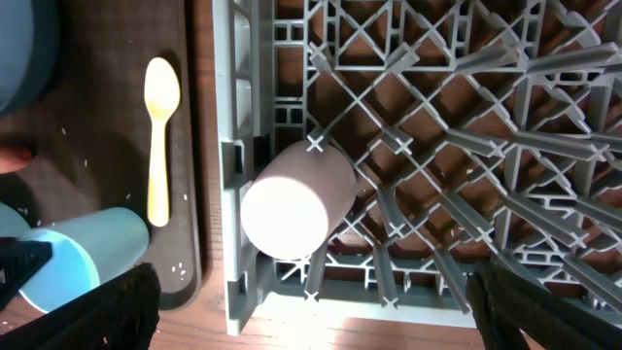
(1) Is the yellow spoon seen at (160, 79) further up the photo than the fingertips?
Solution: Yes.
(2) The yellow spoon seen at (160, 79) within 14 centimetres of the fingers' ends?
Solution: No.
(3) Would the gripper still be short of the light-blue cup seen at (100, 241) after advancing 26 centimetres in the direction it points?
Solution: No.
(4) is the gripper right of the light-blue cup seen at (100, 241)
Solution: Yes.
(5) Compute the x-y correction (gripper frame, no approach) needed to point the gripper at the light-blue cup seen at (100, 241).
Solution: 17.2 centimetres left; 8.7 centimetres down.
